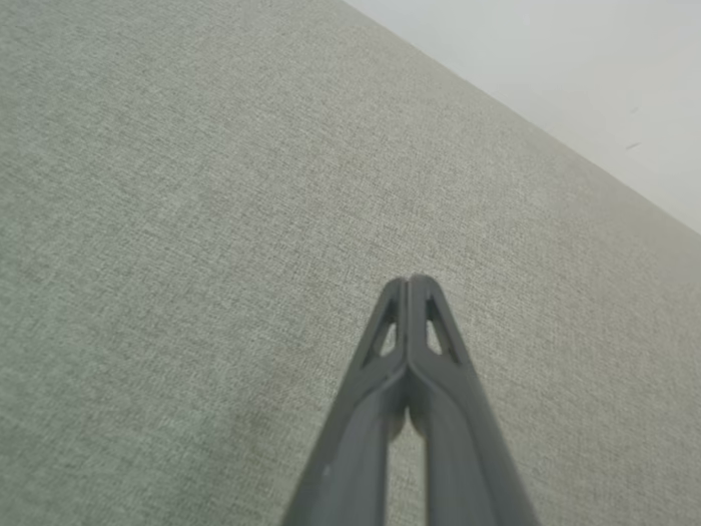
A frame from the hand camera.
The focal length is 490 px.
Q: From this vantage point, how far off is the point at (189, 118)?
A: 0.222 meters.
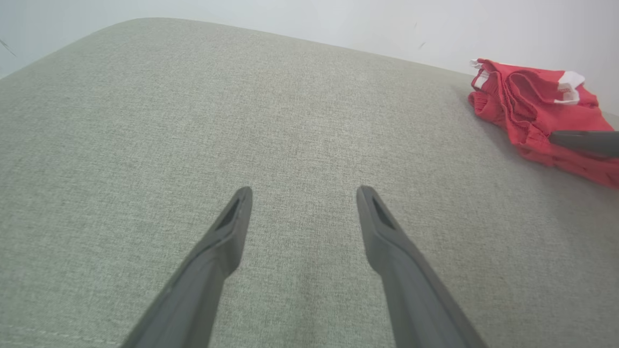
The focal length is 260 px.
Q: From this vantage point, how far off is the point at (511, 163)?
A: 0.253 meters.
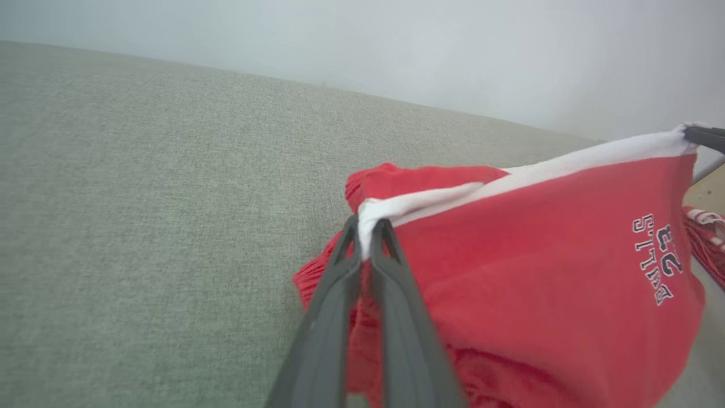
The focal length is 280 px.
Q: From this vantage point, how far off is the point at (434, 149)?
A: 0.263 meters.
